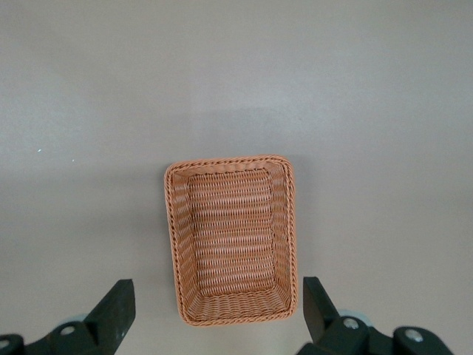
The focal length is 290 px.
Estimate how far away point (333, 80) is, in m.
0.58
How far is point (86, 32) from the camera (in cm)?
55.3
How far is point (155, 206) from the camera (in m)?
0.61
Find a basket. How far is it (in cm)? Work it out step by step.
Pixel: (230, 206)
Opposite edges: (227, 158), (239, 323)
Apparent span = sqrt((239 - 227)^2 + (323 - 158)^2) = 165 px
Physical span ≈ 33.7 cm
Distance = focal length * physical span / apparent span = 290 * 33.7 / 165 = 59.2 cm
